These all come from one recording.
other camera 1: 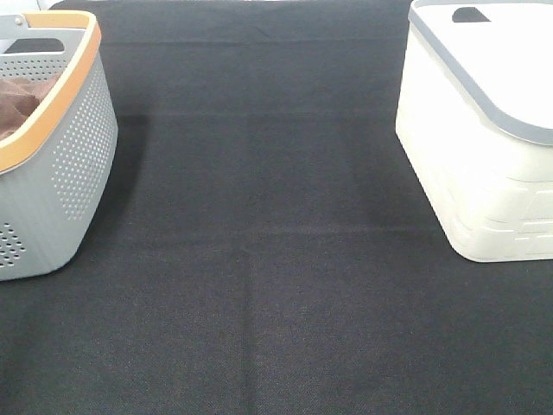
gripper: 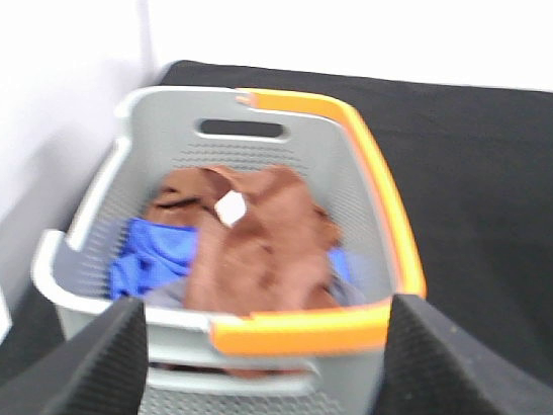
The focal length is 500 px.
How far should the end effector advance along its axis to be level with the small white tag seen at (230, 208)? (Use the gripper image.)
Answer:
38.6 centimeters
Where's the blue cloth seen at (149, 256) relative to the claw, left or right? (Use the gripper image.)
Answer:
left
